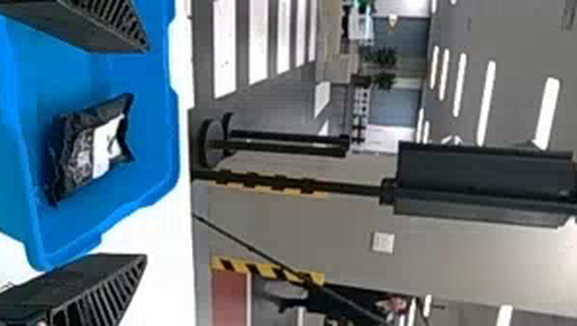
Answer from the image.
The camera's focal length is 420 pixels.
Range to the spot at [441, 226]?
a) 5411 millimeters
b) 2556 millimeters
b) 2556 millimeters
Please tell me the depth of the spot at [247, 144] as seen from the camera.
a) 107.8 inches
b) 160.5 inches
a) 107.8 inches
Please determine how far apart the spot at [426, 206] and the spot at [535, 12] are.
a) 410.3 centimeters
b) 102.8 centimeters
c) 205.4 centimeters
a) 410.3 centimeters
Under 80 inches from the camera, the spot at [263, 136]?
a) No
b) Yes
a) No
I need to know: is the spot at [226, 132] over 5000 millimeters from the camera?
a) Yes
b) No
b) No
